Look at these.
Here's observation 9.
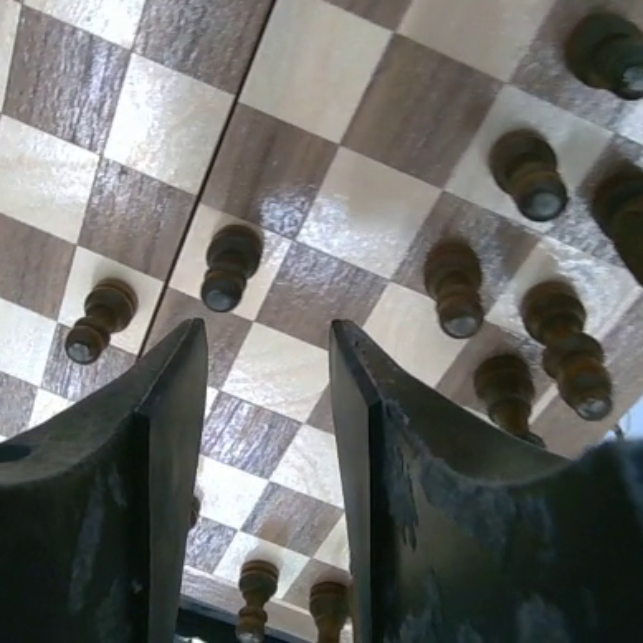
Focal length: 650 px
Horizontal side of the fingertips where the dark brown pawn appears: left
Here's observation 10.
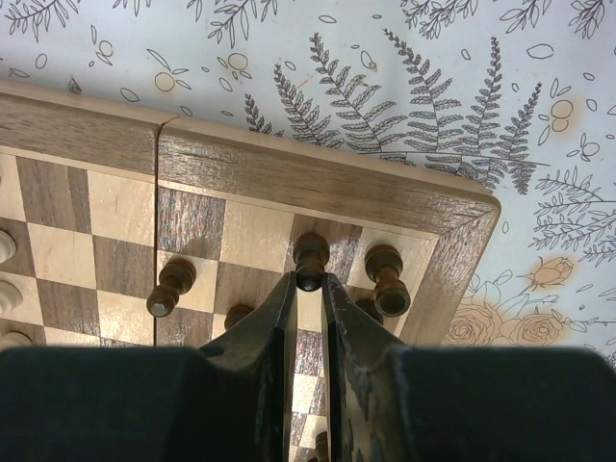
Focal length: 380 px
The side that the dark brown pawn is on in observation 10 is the left.
